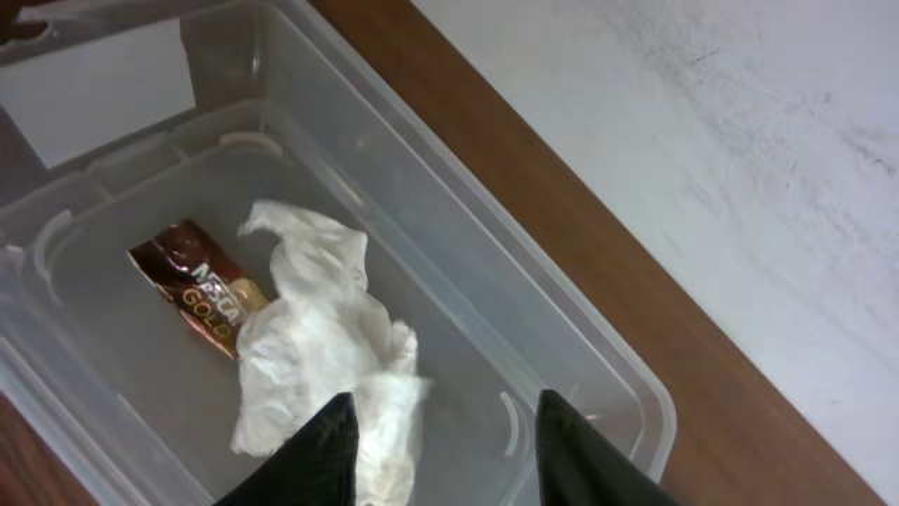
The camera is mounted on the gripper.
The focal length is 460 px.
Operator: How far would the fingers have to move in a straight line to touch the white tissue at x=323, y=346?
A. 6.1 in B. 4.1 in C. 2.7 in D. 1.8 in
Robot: A
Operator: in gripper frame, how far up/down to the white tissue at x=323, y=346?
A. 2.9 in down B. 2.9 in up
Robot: A
